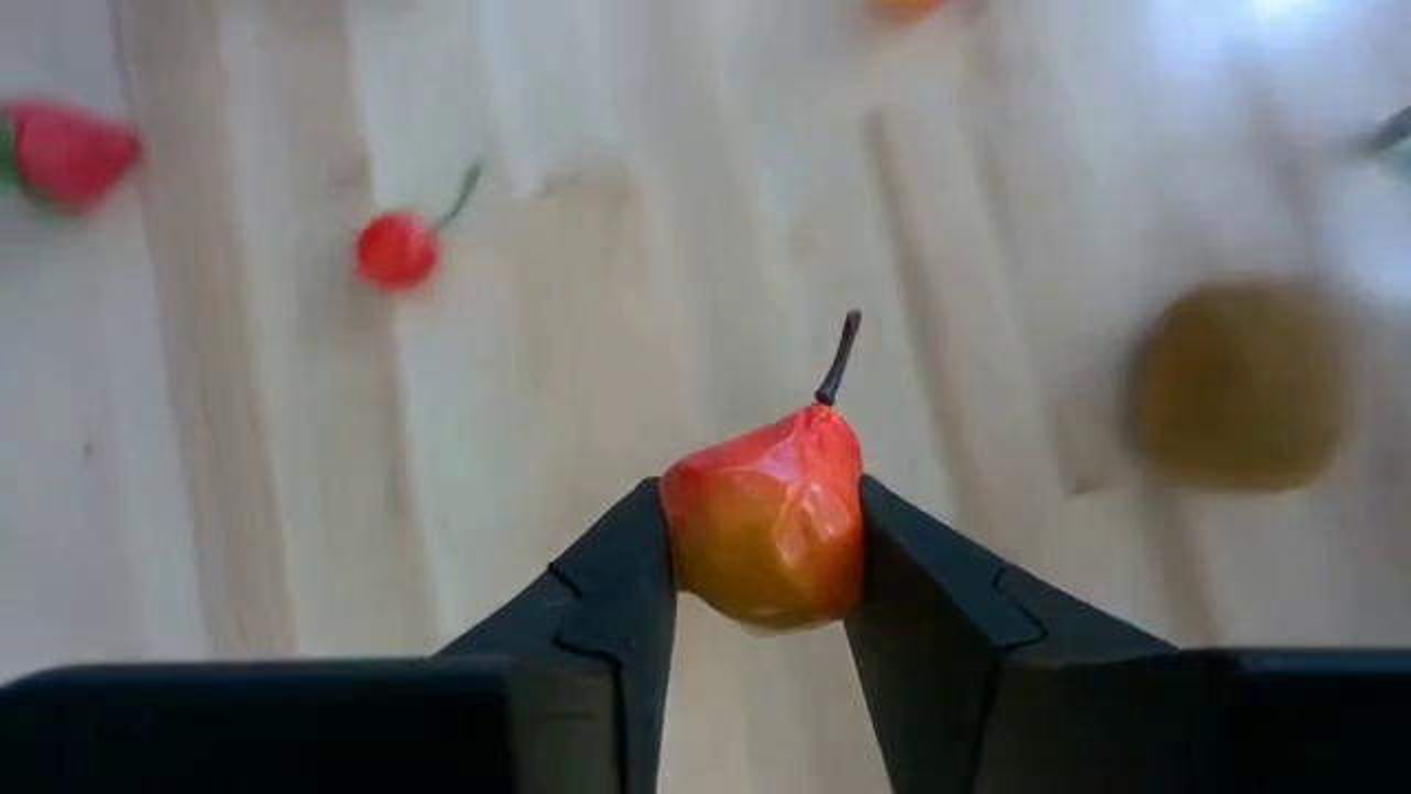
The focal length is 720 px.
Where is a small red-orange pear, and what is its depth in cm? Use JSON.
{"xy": [766, 517], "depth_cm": 8.6}
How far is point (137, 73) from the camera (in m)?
0.241
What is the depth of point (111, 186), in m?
0.233
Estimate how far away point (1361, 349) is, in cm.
27.4
